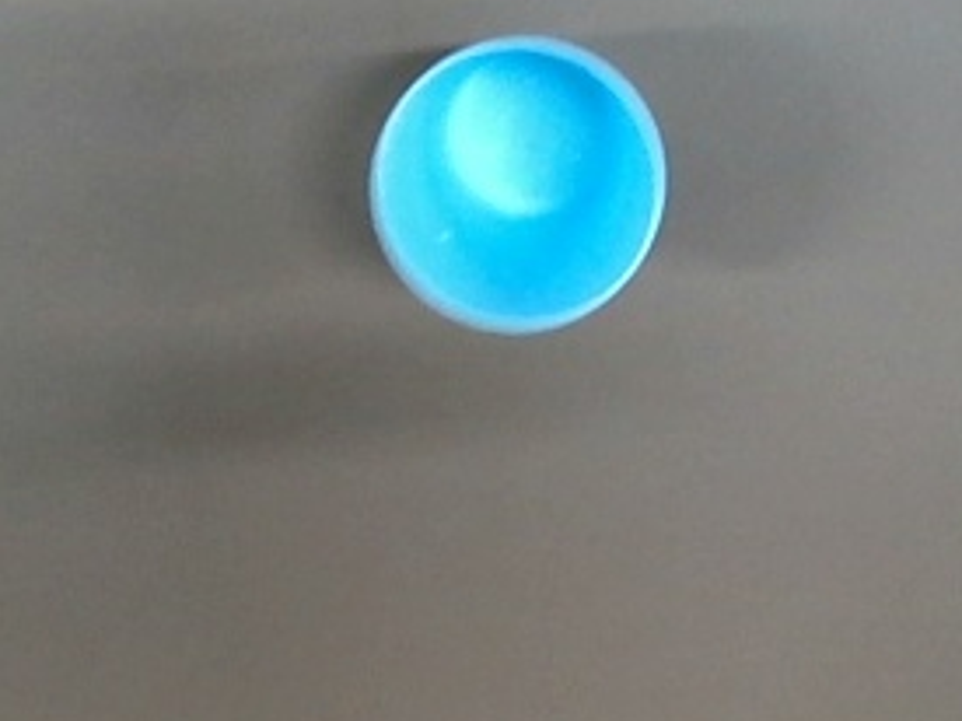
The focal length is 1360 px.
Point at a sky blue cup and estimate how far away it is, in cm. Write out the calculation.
Position in the image: (515, 162)
Opposite edges: (372, 185), (662, 185)
Span in the image = 662 − 372 = 290 px
Physical span ≈ 8.2 cm
Distance = focal length × physical span ÷ span in the image = 1360 × 8.2 ÷ 290 = 38.5 cm
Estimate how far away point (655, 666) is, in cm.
50.5
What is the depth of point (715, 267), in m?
0.445
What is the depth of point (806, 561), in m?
0.485
